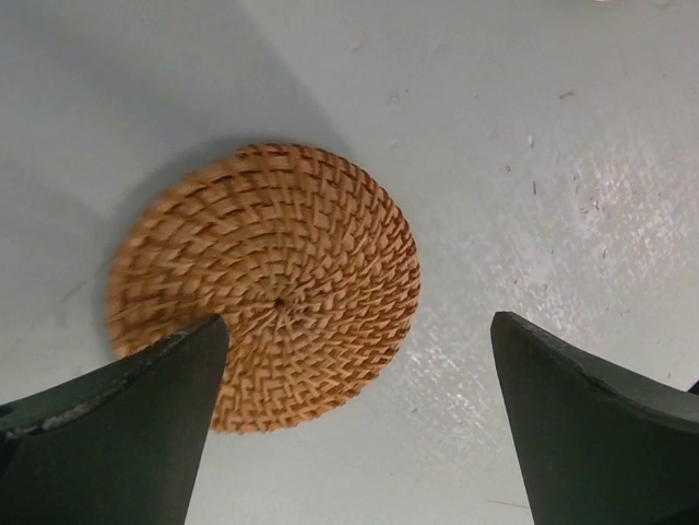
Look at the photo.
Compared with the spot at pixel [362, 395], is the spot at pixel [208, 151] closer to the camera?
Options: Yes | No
Yes
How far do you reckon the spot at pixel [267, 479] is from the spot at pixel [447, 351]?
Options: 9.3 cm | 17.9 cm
9.3 cm
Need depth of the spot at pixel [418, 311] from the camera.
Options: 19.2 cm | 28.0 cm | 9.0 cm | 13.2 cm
19.2 cm
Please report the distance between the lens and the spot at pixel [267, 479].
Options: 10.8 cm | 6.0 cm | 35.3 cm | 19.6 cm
19.6 cm
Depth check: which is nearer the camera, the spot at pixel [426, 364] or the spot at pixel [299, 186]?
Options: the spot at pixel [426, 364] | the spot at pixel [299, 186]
the spot at pixel [299, 186]
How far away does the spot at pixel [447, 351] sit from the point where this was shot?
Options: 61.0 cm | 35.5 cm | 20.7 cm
20.7 cm
